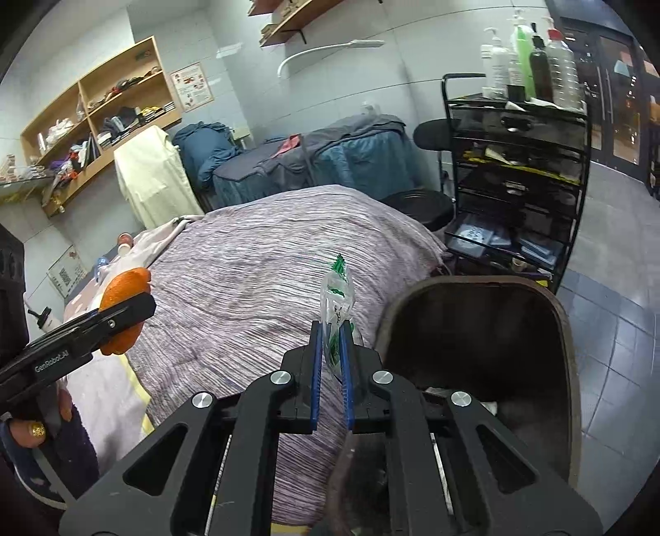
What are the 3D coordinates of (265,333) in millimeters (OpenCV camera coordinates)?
(-60, 60, 219)

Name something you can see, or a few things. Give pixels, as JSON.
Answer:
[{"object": "clear snack wrapper", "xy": [336, 312]}, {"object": "dark brown bin", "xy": [564, 330]}]

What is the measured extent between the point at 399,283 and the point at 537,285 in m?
0.172

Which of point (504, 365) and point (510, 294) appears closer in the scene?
point (510, 294)

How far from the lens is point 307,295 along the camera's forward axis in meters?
0.248

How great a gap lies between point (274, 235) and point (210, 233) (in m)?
0.255

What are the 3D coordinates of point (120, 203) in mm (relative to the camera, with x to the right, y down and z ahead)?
(-1836, -550, 1586)

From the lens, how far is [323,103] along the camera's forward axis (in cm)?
146.9

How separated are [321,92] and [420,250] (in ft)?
5.097

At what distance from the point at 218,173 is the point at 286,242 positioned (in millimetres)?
1840

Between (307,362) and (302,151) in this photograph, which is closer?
(307,362)

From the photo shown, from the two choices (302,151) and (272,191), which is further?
(272,191)

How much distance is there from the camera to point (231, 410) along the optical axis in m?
0.067

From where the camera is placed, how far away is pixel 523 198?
1.463ft

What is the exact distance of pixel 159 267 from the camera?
553mm

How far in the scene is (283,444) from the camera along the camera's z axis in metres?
0.152

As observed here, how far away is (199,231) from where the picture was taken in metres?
0.638

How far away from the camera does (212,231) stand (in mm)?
534
